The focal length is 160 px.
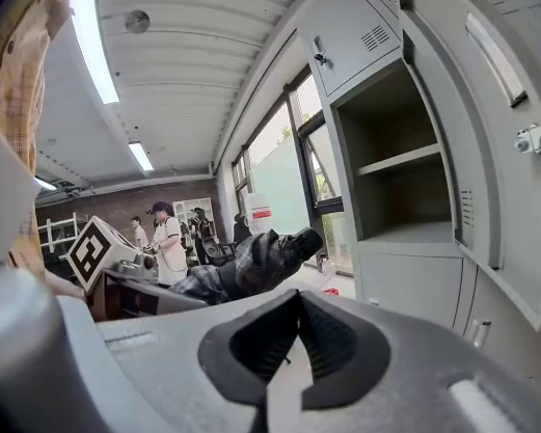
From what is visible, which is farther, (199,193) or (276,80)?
(199,193)

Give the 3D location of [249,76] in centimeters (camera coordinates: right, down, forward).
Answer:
(-32.7, -178.4, 162.6)

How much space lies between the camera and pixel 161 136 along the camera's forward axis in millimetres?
2653

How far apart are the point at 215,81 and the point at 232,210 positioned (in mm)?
2812

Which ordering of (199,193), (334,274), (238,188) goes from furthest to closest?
(199,193)
(238,188)
(334,274)

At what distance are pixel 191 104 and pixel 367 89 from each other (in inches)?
106.60

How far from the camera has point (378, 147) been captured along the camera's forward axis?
57.0 cm

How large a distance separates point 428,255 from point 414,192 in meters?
0.44

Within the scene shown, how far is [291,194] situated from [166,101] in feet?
7.60

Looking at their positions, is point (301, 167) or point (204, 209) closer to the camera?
point (301, 167)

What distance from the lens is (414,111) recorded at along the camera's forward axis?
16.19 inches

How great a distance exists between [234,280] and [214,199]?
4619 millimetres

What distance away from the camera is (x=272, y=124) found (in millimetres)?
2258

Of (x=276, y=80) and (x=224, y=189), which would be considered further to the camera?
(x=224, y=189)

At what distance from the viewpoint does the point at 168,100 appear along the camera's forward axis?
6.007 ft

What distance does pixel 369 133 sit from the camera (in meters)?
0.53

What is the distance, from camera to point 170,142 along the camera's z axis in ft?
9.76

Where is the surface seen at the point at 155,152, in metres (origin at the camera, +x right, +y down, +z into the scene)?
(-2.675, -1.435, 3.126)

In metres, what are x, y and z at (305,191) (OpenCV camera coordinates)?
(0.366, -0.262, 1.594)

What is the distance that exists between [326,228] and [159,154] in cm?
397.6

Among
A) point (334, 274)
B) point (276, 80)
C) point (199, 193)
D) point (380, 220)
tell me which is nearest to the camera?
point (380, 220)

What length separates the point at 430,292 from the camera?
0.733ft

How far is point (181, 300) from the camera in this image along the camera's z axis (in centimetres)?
14.1
